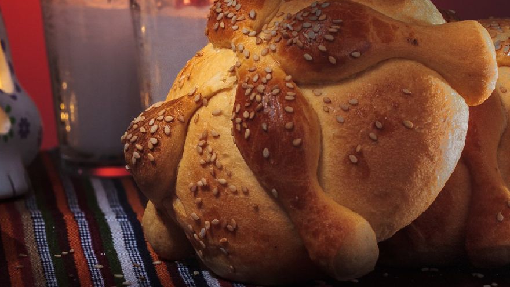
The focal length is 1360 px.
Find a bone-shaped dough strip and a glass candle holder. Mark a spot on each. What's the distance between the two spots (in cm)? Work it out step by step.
Bone-shaped dough strip: at (295, 167), depth ≈ 43.6 cm
Glass candle holder: at (91, 57), depth ≈ 58.7 cm
Difference in the image plane ≈ 8.7 cm
Depth difference = 58.7 - 43.6 = 15.1 cm
Distance = sqrt(difference in the image plane^2 + depth difference^2) = sqrt(8.7^2 + 15.1^2) = 17.4 cm
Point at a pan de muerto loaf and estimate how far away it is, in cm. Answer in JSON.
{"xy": [308, 129], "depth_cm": 43.7}
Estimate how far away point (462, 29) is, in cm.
44.8
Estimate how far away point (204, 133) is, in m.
0.46
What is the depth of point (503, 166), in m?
0.47
